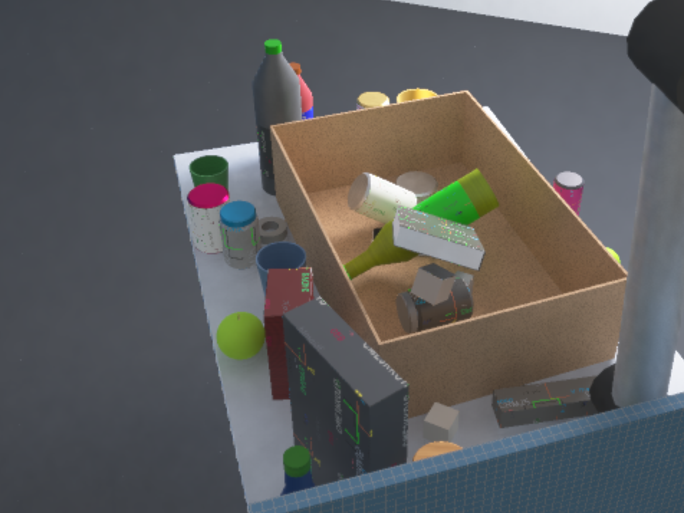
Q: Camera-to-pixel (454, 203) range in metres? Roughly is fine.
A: ~1.5m
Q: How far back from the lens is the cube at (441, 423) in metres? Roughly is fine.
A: ~1.3m
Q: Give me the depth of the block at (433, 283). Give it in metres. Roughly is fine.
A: ~1.4m
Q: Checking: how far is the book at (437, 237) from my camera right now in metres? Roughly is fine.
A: ~1.3m
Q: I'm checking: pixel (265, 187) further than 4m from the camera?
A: Nope
